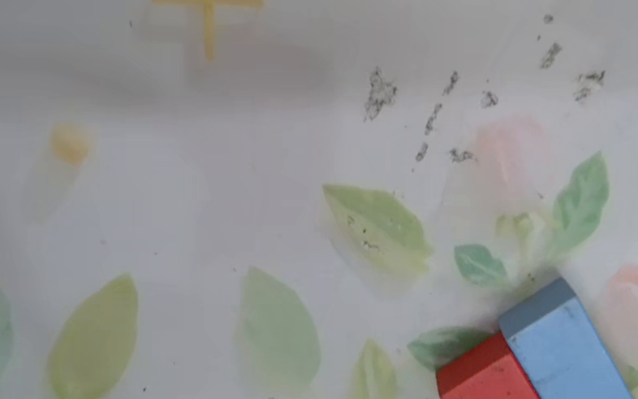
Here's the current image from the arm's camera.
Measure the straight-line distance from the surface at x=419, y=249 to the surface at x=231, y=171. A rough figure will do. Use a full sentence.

As the crow flies, the surface at x=419, y=249 to the surface at x=231, y=171 is 69 millimeters.

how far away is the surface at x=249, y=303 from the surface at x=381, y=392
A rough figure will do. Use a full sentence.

The Euclidean distance from the surface at x=381, y=392 to the surface at x=249, y=303 measures 58 millimeters.

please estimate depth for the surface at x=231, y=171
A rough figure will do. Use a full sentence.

The surface at x=231, y=171 has a depth from the camera of 192 millimeters.

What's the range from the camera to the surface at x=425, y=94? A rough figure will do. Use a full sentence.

The camera sees the surface at x=425, y=94 at a depth of 177 millimeters.

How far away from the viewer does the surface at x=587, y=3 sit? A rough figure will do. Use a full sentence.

The picture puts the surface at x=587, y=3 at a depth of 163 millimeters.

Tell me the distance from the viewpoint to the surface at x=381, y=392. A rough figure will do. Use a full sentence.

The distance between the lens and the surface at x=381, y=392 is 207 millimeters.

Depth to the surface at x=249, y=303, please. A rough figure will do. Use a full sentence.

In this image, the depth of the surface at x=249, y=303 is roughly 204 millimeters.

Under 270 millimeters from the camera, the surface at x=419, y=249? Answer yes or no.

yes

